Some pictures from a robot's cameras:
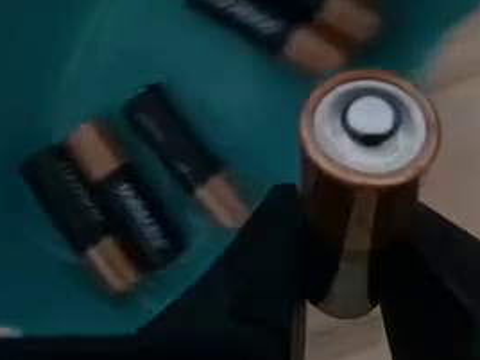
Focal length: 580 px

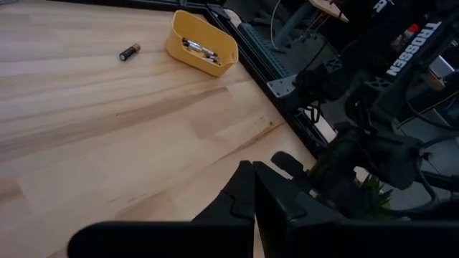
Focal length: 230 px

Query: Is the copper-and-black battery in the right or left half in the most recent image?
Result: Left.
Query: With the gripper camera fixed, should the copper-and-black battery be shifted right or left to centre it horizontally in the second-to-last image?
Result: Left.
